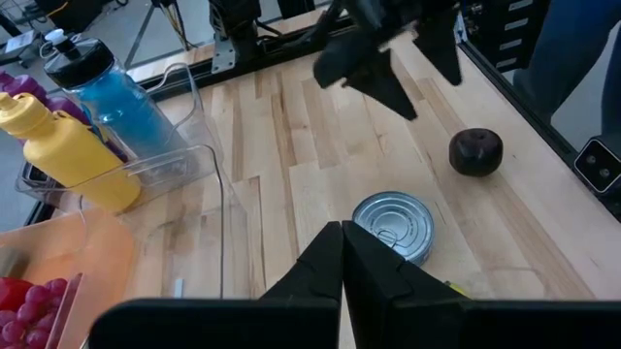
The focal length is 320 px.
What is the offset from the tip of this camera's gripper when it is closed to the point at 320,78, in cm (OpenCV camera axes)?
(-0.3, -11.5, 19.2)

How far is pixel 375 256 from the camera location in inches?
3.05

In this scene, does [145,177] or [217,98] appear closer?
[145,177]

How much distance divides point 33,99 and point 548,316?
1.604ft

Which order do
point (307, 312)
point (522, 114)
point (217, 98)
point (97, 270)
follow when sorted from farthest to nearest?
point (217, 98) > point (522, 114) > point (97, 270) > point (307, 312)

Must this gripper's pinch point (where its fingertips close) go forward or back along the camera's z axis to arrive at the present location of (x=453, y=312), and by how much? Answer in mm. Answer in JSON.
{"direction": "back", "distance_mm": 71}

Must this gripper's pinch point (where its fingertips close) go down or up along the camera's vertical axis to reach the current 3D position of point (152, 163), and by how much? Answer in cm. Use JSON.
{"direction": "up", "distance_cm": 3.6}

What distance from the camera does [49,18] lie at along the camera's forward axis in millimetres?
3624

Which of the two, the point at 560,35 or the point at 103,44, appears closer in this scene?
the point at 103,44

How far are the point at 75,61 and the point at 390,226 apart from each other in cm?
37.8

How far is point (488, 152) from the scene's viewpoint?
0.333 meters

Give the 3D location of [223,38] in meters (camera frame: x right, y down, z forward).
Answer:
(-0.197, -0.305, 0.686)

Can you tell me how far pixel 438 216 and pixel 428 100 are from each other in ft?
0.649

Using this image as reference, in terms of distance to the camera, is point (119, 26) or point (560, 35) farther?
point (119, 26)

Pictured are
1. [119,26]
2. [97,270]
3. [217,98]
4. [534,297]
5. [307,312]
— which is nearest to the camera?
[307,312]

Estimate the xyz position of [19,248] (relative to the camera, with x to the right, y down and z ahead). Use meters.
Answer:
(-0.403, 0.098, 0.427)

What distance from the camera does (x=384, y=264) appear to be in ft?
0.239

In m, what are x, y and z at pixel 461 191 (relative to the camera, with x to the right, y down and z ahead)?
(0.171, 0.016, 0.362)

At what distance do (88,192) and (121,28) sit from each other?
159.09 inches

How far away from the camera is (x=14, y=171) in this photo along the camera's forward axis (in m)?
2.259

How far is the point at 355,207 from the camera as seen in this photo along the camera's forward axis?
34.9cm

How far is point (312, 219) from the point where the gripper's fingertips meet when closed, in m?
0.280

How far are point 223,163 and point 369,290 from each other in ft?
1.461

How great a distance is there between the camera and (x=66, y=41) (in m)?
0.333

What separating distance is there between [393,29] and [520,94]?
0.248 meters

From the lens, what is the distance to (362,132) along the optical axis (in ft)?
1.500

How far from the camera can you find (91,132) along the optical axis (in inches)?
17.17
